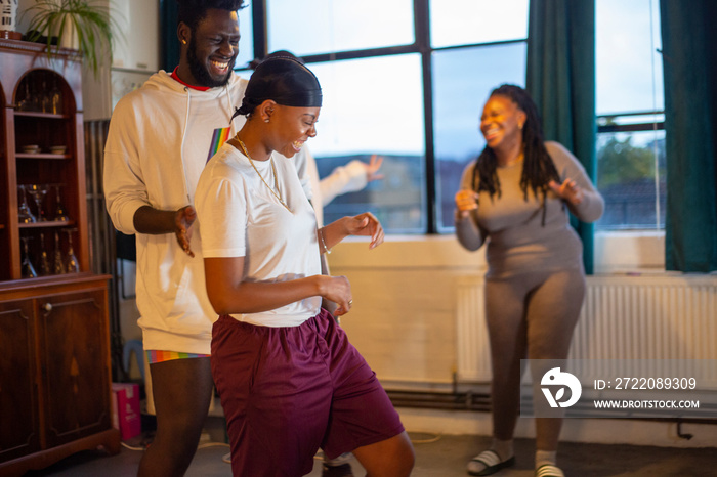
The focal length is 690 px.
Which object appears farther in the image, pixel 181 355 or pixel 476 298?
pixel 476 298

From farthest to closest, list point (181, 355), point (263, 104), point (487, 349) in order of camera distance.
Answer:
1. point (487, 349)
2. point (181, 355)
3. point (263, 104)

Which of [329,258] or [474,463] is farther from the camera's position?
[329,258]

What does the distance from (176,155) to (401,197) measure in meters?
2.08

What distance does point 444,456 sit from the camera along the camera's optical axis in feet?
10.1

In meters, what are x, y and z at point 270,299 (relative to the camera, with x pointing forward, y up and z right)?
(1.33, -0.12, -0.17)

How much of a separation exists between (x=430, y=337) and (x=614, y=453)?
960 millimetres

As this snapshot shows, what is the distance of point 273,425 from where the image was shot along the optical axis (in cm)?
137

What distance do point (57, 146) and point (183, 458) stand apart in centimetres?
211

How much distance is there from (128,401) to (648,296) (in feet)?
8.32

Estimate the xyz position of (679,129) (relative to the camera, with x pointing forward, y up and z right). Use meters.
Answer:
(2.94, 0.46, 1.37)

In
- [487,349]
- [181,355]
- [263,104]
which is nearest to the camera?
[263,104]

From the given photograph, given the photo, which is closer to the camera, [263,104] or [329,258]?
[263,104]

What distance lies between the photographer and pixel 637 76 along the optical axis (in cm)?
322

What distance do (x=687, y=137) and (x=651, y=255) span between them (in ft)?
1.79

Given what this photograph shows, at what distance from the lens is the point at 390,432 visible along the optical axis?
1455 mm

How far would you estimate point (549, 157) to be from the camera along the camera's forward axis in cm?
267

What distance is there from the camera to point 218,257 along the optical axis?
1.32 metres

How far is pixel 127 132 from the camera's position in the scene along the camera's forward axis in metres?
1.79

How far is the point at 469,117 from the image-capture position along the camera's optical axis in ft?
11.7

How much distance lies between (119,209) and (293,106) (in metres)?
0.61

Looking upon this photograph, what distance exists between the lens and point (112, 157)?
1.79m

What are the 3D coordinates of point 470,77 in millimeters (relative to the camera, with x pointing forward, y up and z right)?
(3549, 829, 576)
